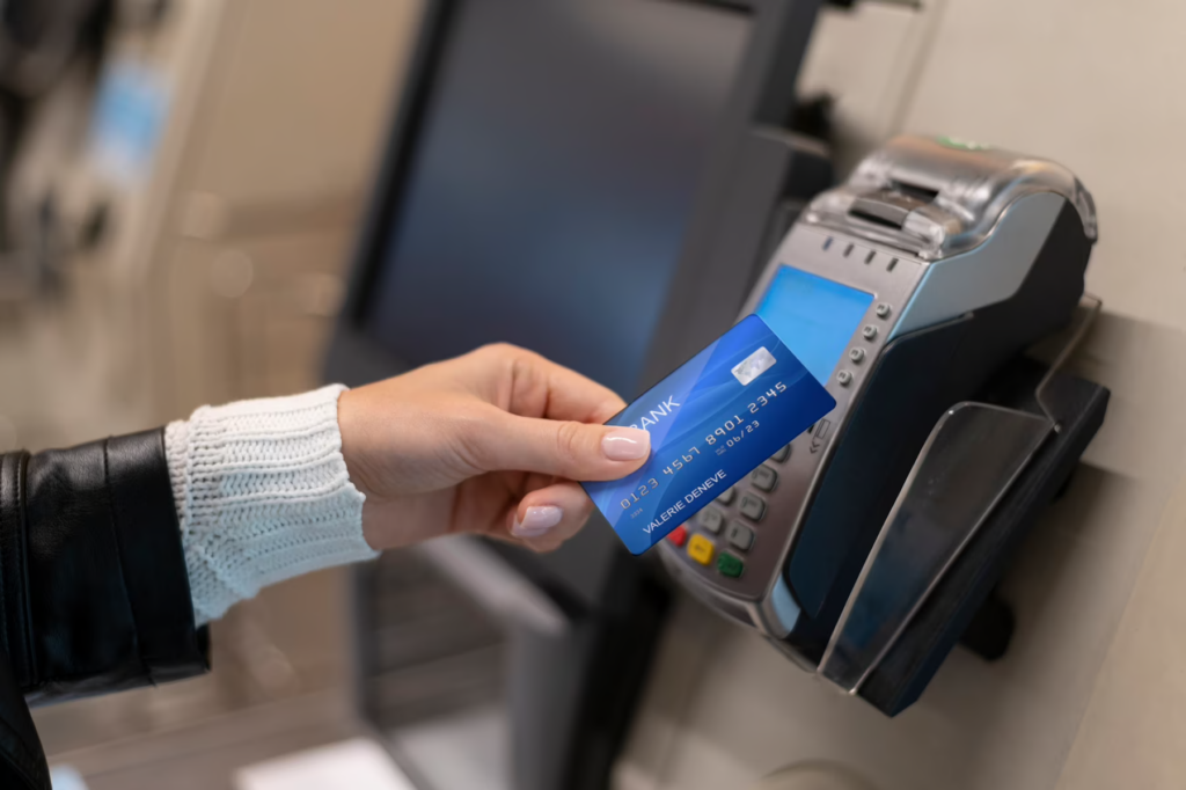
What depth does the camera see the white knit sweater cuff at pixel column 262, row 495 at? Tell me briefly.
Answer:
It's 20.4 inches away.
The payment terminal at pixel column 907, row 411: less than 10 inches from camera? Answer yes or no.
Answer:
No
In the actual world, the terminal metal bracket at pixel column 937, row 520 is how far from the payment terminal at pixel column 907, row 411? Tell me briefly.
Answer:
Approximately 1.4 inches.
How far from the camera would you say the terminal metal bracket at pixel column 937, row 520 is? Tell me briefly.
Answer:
Roughly 18.0 inches from the viewpoint.
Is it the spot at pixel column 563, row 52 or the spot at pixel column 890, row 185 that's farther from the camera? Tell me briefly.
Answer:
That's the spot at pixel column 563, row 52.
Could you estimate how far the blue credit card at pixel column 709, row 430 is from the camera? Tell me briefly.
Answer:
That's 17.8 inches.
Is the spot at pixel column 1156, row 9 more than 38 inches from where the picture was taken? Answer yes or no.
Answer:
No
